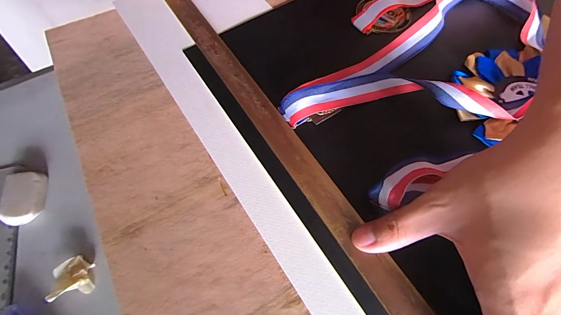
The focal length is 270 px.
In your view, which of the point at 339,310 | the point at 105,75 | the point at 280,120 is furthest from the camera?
the point at 105,75

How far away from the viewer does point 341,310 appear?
17.9cm

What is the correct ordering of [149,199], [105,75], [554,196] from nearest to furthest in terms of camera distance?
[554,196] < [149,199] < [105,75]

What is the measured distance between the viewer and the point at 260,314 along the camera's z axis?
0.18m

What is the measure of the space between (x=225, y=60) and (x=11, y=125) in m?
0.20

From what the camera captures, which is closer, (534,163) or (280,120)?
(534,163)

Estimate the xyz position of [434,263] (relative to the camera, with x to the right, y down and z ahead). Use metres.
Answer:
(0.111, 0.077, 0.196)

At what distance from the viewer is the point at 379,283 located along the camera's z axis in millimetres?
180

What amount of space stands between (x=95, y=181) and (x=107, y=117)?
0.06 meters

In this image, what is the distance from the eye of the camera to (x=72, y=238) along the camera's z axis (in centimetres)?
20.3

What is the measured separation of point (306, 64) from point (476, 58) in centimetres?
16.9

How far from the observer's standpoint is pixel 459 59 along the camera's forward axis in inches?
10.48

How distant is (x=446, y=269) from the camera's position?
0.19 metres

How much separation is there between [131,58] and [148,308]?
0.23 meters

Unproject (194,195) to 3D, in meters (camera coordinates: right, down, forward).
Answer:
(-0.069, 0.030, 0.211)

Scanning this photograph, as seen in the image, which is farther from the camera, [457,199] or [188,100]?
[188,100]

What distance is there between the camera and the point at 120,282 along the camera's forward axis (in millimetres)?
184

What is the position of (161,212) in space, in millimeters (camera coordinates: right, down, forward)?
(-92, 42, 204)

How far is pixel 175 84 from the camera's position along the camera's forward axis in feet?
0.83

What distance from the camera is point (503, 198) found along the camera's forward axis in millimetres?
133

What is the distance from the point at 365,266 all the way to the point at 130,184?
18.8 cm

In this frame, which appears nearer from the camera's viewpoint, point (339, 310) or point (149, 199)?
point (339, 310)

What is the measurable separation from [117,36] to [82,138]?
12.5 centimetres
